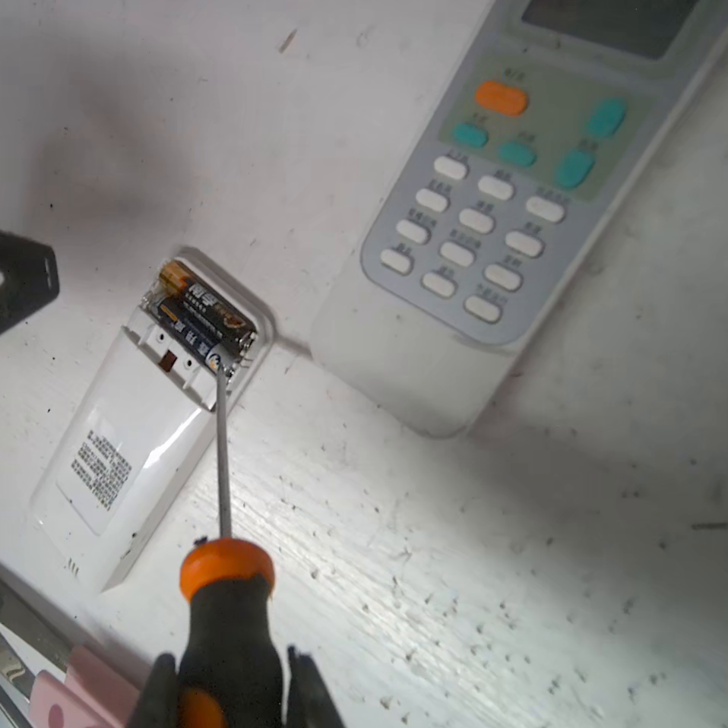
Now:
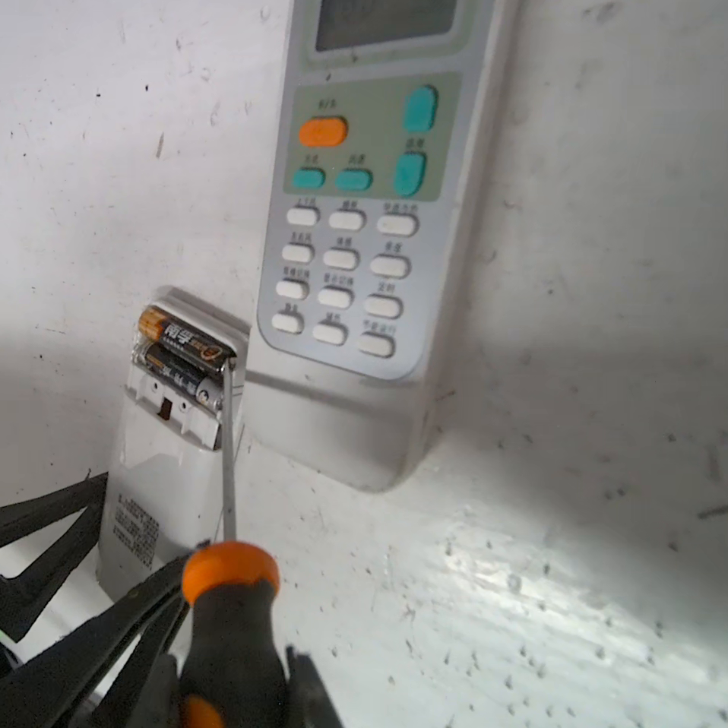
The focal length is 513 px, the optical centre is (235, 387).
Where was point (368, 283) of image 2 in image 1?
[496, 252]
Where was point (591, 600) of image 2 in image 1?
[578, 574]
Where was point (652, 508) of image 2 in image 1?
[657, 512]
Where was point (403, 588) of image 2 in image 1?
[407, 532]
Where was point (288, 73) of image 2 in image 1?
[483, 28]
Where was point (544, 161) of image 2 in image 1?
[674, 207]
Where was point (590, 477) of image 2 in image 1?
[615, 476]
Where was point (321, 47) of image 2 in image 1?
[527, 18]
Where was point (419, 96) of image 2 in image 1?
[608, 105]
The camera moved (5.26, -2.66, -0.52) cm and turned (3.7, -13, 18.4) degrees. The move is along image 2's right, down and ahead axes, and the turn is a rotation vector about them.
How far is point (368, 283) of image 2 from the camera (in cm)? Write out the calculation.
Match in image 1: (496, 252)
Lens distortion: small, but non-square pixels can throw off triangulation
Estimated depth ~ 12.7 cm
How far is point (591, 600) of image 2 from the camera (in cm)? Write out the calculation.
Match in image 1: (578, 574)
Lens distortion: small, but non-square pixels can throw off triangulation
Estimated depth ~ 11.7 cm
